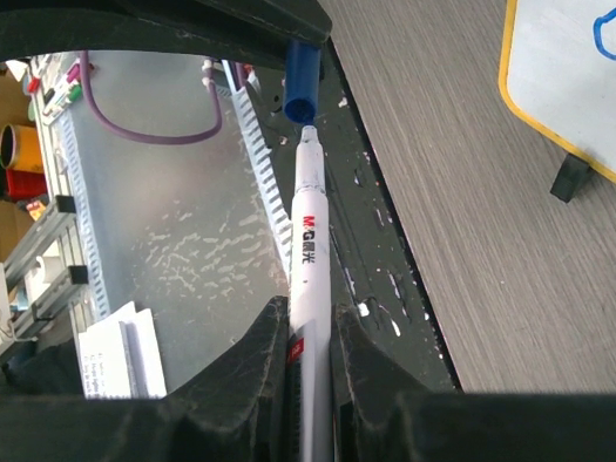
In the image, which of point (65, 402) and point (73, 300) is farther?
point (73, 300)

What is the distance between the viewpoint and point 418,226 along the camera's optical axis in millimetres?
391

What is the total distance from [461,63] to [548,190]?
0.115 m

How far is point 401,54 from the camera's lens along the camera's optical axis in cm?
40.7

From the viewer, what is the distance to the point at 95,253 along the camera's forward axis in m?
0.737

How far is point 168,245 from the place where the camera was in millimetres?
615

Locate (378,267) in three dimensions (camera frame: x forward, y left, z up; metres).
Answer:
(0.414, -0.058, -0.030)

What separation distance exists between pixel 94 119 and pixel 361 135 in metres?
0.490

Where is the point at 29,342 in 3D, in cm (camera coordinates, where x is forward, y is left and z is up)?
(91.4, 50.0, -20.2)

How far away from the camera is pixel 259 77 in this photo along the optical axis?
1.682 feet

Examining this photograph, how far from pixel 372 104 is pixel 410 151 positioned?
56mm

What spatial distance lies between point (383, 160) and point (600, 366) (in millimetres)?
215

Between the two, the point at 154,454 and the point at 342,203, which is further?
the point at 342,203

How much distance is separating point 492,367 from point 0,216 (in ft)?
9.128

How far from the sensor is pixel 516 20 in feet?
0.902

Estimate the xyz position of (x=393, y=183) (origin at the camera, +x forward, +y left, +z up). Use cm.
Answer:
(40.8, -6.9, 3.8)

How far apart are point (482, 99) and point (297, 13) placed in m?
0.236

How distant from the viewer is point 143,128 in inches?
26.22

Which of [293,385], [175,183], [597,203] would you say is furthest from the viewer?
[175,183]

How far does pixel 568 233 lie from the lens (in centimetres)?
31.8

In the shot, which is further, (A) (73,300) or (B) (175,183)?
(A) (73,300)

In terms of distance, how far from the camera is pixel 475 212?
14.17 inches

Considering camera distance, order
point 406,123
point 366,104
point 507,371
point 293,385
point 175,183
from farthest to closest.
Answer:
point 175,183, point 366,104, point 406,123, point 507,371, point 293,385
